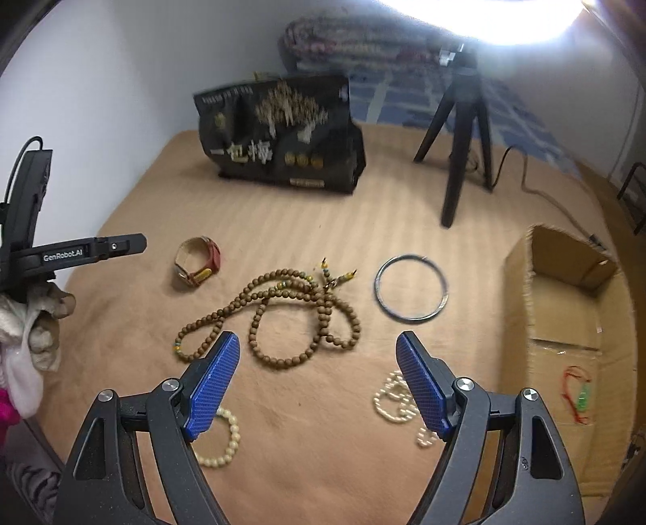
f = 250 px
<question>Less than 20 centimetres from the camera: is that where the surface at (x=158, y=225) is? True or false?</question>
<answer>false</answer>
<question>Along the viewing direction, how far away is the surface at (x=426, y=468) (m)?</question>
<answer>0.129 metres</answer>
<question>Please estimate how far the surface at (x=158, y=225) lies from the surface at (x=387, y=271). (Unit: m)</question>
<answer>0.335 metres</answer>
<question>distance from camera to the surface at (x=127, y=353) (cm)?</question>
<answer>21.5 centimetres</answer>
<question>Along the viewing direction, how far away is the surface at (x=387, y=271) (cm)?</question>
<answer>23.1 centimetres</answer>
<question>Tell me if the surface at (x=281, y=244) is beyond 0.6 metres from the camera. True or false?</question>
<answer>false</answer>
